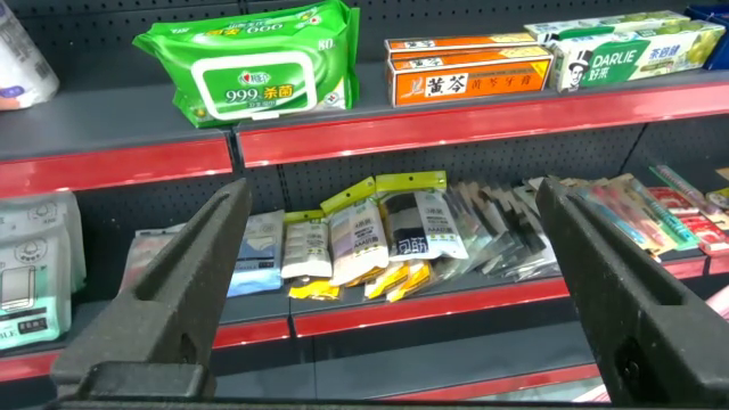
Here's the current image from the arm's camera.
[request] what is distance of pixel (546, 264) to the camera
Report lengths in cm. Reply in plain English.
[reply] 71.7 centimeters.
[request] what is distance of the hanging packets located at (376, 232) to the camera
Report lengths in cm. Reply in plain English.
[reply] 73.1 centimeters.
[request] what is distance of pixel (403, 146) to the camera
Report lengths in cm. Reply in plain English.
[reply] 43.7 centimeters.
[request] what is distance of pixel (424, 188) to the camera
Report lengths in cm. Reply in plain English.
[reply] 81.1 centimeters.
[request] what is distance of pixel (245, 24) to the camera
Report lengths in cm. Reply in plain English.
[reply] 37.8 centimeters.
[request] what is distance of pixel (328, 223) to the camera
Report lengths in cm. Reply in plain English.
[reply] 82.2 centimeters.
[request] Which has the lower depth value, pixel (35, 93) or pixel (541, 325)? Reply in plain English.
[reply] Pixel (35, 93), it seems.
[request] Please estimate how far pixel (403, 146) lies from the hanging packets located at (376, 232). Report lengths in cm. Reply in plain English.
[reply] roughly 31.8 centimeters
